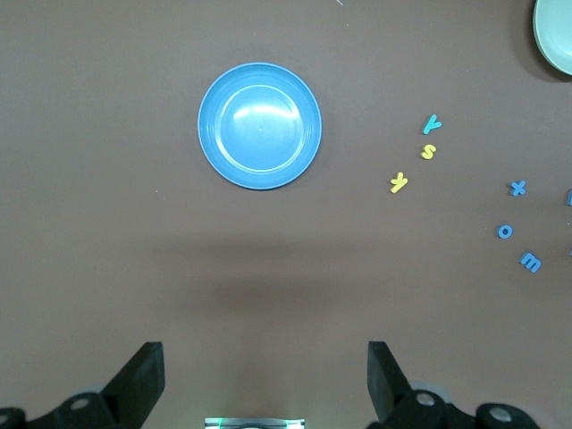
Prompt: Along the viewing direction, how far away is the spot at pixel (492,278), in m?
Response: 0.65m.

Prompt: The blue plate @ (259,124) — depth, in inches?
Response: 23in.

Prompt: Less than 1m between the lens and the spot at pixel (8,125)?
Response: Yes.

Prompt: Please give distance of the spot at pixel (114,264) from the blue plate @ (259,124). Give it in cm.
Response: 35cm.

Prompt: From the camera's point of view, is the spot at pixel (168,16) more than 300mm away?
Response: Yes.

